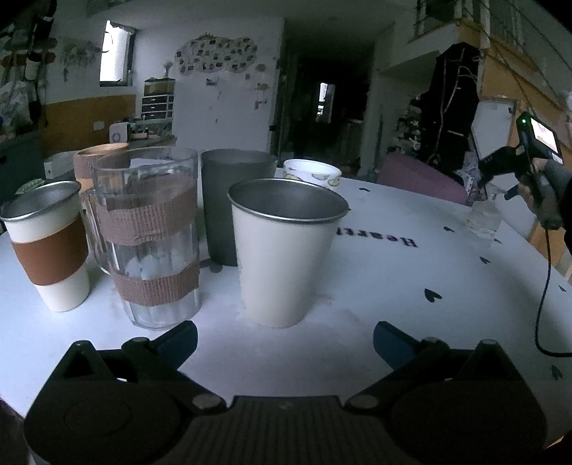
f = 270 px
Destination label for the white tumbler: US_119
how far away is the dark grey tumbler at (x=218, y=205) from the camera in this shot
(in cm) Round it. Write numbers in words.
Twenty-three centimetres.
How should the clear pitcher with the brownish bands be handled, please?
Grip it gently and keep it upright.
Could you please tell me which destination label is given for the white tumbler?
The destination label given for the white tumbler is US_119.
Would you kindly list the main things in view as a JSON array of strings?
["clear pitcher with brownish bands", "white cup with brown band", "white tumbler with metal rim", "dark grey tumbler", "white bowl", "white table", "black gripper fingers"]
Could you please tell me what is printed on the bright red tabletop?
The tabletop is white, with dark marks.
